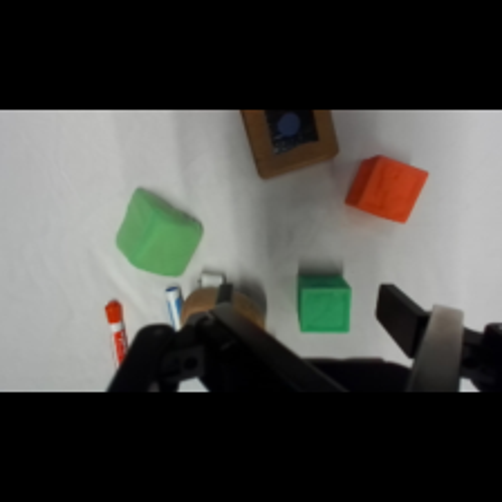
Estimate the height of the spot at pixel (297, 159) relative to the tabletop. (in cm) It's 3.7 cm up.
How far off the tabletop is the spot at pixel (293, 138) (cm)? It's 3.7 cm up.
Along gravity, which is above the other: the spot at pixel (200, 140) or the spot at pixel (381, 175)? It's the spot at pixel (381, 175).
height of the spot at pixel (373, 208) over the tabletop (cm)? Its height is 5.0 cm.
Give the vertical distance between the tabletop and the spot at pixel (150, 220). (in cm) Its height is 4.4 cm.
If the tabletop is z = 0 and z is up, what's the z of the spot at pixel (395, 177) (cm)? Its height is 5.1 cm.
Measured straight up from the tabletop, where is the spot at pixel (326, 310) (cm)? It's 5.0 cm up.
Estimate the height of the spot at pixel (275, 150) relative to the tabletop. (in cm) It's 3.7 cm up.
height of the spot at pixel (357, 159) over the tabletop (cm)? It's 0.0 cm up.
